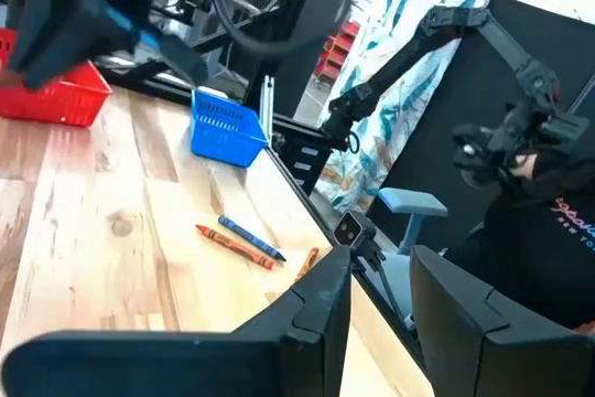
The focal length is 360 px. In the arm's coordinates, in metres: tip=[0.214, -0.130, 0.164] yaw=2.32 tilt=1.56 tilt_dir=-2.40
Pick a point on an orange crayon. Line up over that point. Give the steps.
Orange crayon: at (230, 244)
Spot straight below the gripper: below the picture
Error right in the picture ≈ -0.076 m
Error up in the picture ≈ 0.248 m
Picture right, in the arm's axes = (cos(yaw), sin(yaw)) = (cos(2.32), sin(2.32)) = (-0.681, 0.732)
Picture up, in the arm's axes = (-sin(yaw), cos(yaw)) = (-0.732, -0.681)
Move = error right · picture right + error up · picture up = -0.076 · (-0.681, 0.732) + 0.248 · (-0.732, -0.681) = (-0.130, -0.225) m
New position = tip + move = (0.214, -0.130) + (-0.130, -0.225) = (0.084, -0.355) m
Length of the move = √((-0.130)² + (-0.225)²) = 0.260 m
Lined up before the move (within 0.02 m)? 0.260 ≥ 0.02, so no
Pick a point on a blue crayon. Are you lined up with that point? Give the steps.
Blue crayon: at (225, 221)
Spot straight below the gripper: below the picture
Error right in the picture ≈ -0.096 m
Error up in the picture ≈ 0.286 m
Picture right, in the arm's axes = (cos(yaw), sin(yaw)) = (cos(2.32), sin(2.32)) = (-0.681, 0.732)
Picture up, in the arm's axes = (-sin(yaw), cos(yaw)) = (-0.732, -0.681)
Move = error right · picture right + error up · picture up = -0.096 · (-0.681, 0.732) + 0.286 · (-0.732, -0.681) = (-0.144, -0.265) m
New position = tip + move = (0.214, -0.130) + (-0.144, -0.265) = (0.070, -0.395) m
Length of the move = √((-0.144)² + (-0.265)²) = 0.302 m
Lined up (within 0.02 m)? 0.302 ≥ 0.02, so no
